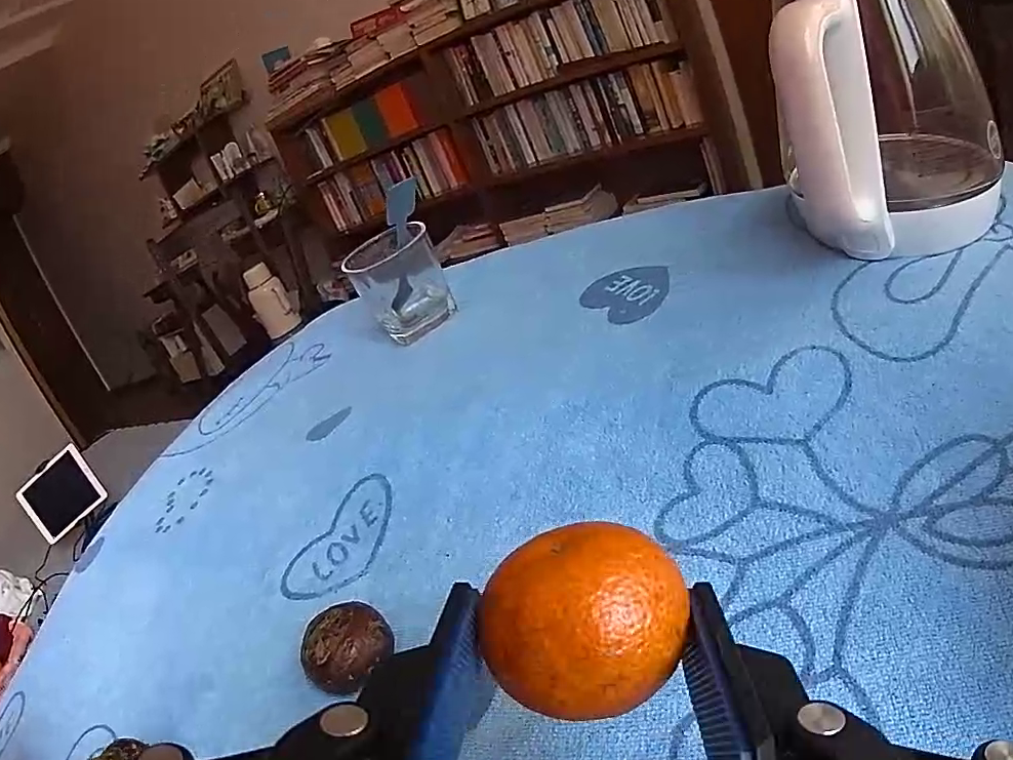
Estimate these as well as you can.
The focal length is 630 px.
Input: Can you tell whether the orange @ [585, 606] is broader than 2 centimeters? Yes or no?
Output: yes
